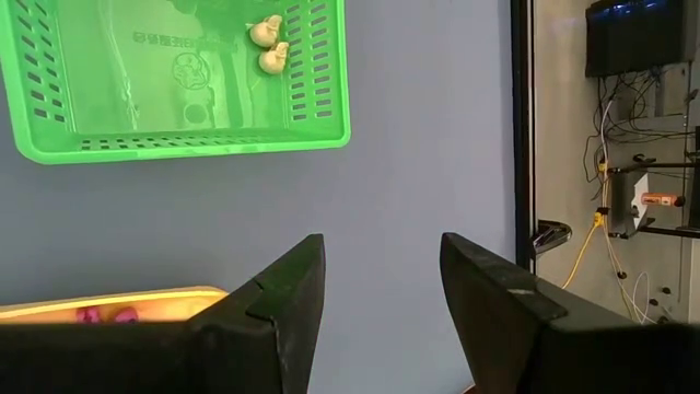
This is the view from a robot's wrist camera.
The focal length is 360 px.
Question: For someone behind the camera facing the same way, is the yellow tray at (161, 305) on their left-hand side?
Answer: yes

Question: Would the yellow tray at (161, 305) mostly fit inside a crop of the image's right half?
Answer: no

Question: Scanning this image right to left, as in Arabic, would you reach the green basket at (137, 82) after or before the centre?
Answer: after

